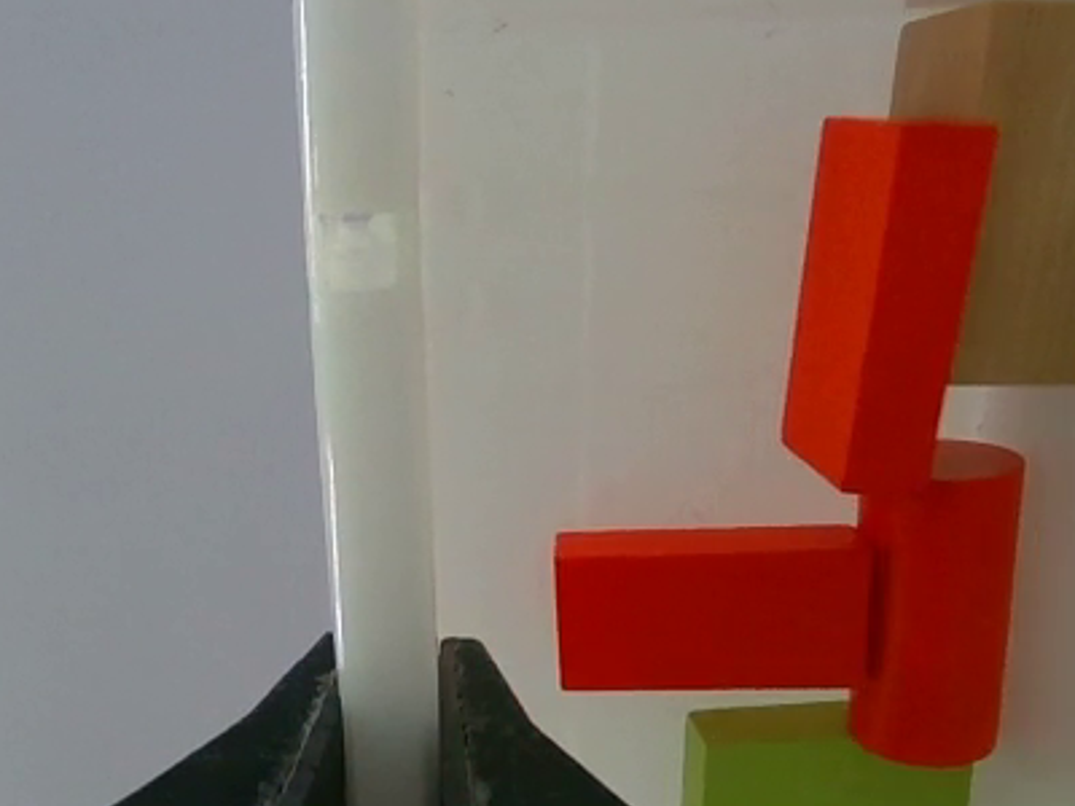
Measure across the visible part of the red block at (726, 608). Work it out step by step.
Actual size ≈ 5.2 cm
Edges: (558, 612), (867, 605)
Size in the image = √((867 − 558)² + (612 − 605)²) = 309 px
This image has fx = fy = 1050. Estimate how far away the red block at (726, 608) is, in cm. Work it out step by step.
Distance from the camera = focal length × actual size ÷ size in the image = 1050 × 5.2 ÷ 309 = 17.7 cm
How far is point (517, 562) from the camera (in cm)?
20.0
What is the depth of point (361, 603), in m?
0.106
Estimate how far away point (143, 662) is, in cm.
43.5
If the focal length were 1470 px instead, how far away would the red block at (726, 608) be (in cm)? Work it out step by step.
Distance from the camera = focal length × actual size ÷ size in the image = 1470 × 5.2 ÷ 309 = 24.7 cm
